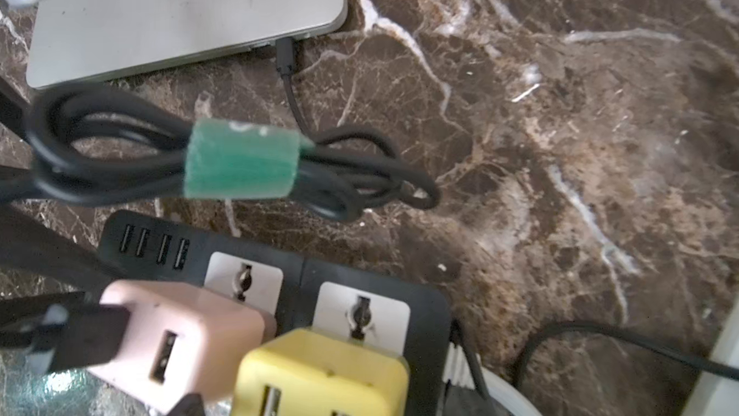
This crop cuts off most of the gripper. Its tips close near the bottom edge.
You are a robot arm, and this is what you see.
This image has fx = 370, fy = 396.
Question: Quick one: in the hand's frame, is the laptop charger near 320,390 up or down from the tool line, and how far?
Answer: The gripper's vertical error to the laptop charger near 320,390, expressed in its own frame, is 0.010 m up.

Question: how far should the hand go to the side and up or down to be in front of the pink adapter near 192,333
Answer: The lateral and vertical move bringing the gripper in line with the pink adapter near 192,333 is 0.037 m to the left and 0.013 m up.

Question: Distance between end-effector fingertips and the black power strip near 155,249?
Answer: The black power strip near 155,249 lies roughly 0.106 m from the fingertips.

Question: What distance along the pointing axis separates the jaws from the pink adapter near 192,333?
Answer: Along the gripper's pointing direction, the pink adapter near 192,333 lies ahead of the fingertips by 0.012 m.

